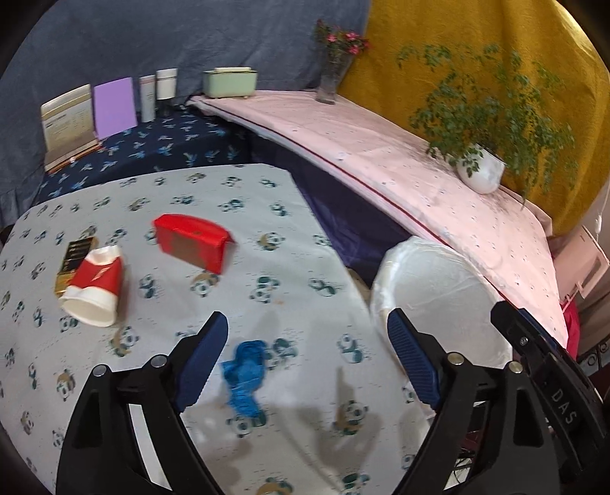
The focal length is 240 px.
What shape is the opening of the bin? Round
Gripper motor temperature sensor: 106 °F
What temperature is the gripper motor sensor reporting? The gripper motor sensor is reporting 106 °F.
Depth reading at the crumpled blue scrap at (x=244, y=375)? Maybe 0.159 m.
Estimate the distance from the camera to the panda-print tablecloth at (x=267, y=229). Roughly 0.319 m from the viewpoint.
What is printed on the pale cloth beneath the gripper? Small cartoon pandas
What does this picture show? A black two-fingered gripper is held over a cloth-covered table with a few small items on it, beside a lined bin and other covered surfaces holding plants and household things.
